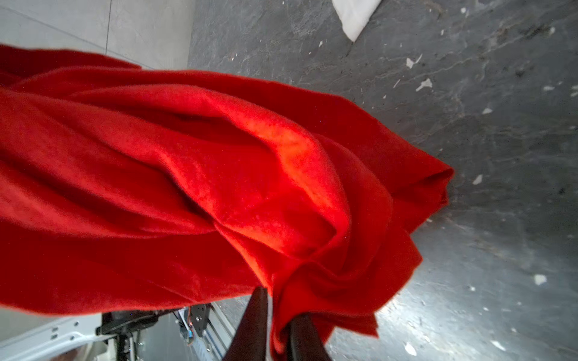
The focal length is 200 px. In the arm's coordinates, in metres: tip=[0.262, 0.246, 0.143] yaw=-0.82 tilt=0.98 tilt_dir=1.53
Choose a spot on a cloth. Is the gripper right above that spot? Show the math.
Cloth: pixel (360, 15)
Where the gripper would land: (377, 257)
Offset right in the picture ≈ 0.006 m (measured parallel to the ground, though from here the point appears left of the landing spot)
Offset up in the picture ≈ 0.225 m
Picture right, in the arm's axes = (cos(yaw), sin(yaw)) = (cos(-0.82), sin(-0.82)) = (0.682, -0.731)
Picture up, in the arm's axes = (-sin(yaw), cos(yaw)) = (0.731, 0.682)
Move = offset right · picture right + offset up · picture up = 0.006 · (0.682, -0.731) + 0.225 · (0.731, 0.682) = (0.169, 0.149) m
New position = tip + move = (0.262, 0.246) + (0.169, 0.149) = (0.431, 0.395) m
Distance to move = √(0.169² + 0.149²) = 0.225 m
Lined up (within 0.02 m)? 0.225 ≥ 0.02, so no
